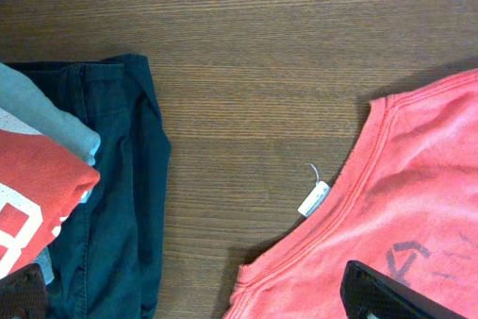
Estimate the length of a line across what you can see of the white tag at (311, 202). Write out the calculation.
Physical size ≈ 3.2 cm
Edge pixels: (302, 215), (325, 184)
Apparent size = √((325 − 302)² + (215 − 184)²) = 39 px
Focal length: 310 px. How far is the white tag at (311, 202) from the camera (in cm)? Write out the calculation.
Depth = focal length × physical size ÷ apparent size = 310 × 3.2 ÷ 39 = 25.4 cm
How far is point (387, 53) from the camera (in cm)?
25.7
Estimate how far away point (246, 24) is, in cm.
26.8
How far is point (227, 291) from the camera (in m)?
0.254
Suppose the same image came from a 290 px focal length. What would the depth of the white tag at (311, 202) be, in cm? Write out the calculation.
Depth = focal length × physical size ÷ apparent size = 290 × 3.2 ÷ 39 = 23.8 cm
